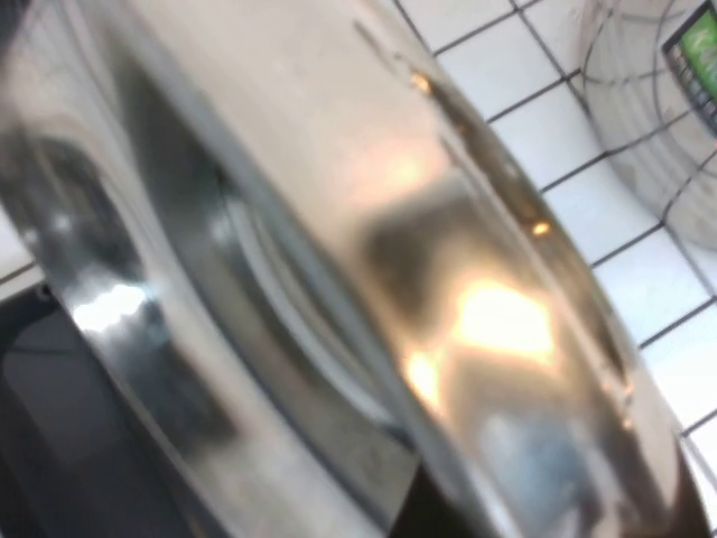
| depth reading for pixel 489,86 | 0.322 meters |
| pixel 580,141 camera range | 0.318 meters |
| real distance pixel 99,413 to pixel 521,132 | 0.224 meters |
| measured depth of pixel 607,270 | 0.306 meters |
